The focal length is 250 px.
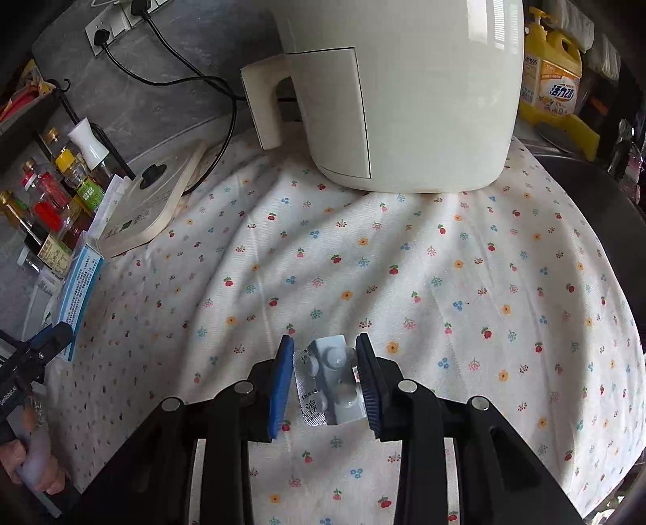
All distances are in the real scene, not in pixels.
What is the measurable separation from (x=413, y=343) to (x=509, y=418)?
0.086 m

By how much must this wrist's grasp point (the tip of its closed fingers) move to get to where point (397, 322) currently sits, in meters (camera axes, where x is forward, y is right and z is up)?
(0.022, 0.046, 0.007)

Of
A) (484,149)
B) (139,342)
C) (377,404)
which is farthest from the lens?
(139,342)

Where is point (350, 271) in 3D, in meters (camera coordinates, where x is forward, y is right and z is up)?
(0.178, 0.020, 0.004)

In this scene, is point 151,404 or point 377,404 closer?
point 377,404

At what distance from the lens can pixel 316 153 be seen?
20.6 centimetres

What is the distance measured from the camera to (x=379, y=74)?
113mm

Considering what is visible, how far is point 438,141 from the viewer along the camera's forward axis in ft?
0.488

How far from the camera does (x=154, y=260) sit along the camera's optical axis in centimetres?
23.0

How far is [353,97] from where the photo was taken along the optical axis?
0.435 ft

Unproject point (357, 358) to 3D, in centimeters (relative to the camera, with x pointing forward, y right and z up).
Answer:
(10.8, 1.6, -3.7)

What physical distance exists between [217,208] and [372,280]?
7.41 inches

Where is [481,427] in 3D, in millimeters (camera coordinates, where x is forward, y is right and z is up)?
(51, 46, -44)

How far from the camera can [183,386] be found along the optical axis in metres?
0.148

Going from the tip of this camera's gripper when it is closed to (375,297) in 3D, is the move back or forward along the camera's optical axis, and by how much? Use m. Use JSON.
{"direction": "forward", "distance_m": 0.033}

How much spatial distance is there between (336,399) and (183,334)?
0.481 feet

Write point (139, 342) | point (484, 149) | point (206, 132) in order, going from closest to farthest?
point (484, 149) → point (139, 342) → point (206, 132)

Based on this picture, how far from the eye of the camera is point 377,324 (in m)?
0.152

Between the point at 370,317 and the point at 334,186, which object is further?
the point at 334,186

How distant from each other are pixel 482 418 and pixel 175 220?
315 mm

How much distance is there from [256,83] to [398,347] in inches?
10.46

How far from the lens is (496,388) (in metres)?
0.115

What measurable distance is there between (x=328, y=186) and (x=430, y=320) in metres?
0.154

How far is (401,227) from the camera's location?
0.621 ft

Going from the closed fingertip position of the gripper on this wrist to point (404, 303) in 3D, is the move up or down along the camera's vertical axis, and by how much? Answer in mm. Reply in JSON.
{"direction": "up", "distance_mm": 19}

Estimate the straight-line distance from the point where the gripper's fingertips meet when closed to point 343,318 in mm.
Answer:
35
